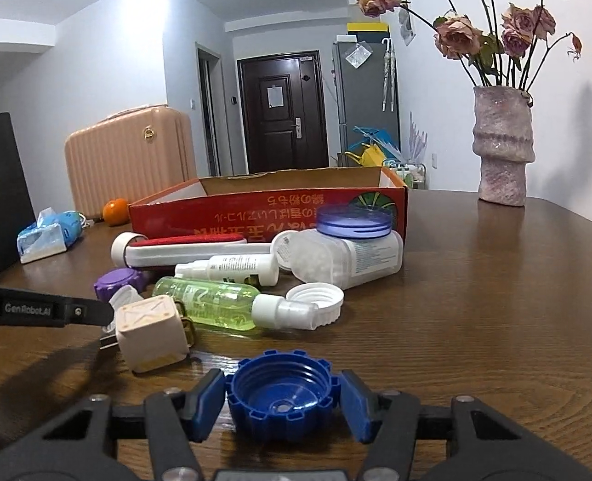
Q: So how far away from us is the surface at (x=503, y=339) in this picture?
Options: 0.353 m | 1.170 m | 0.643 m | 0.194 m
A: 0.194 m
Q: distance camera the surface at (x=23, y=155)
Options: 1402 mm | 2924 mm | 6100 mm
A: 2924 mm
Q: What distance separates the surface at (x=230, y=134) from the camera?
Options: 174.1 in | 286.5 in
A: 174.1 in
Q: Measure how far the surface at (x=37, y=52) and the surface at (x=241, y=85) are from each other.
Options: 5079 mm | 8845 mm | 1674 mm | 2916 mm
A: 2916 mm
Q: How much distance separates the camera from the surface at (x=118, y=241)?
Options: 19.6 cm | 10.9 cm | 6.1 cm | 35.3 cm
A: 35.3 cm
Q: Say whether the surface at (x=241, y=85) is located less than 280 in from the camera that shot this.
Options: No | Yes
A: Yes
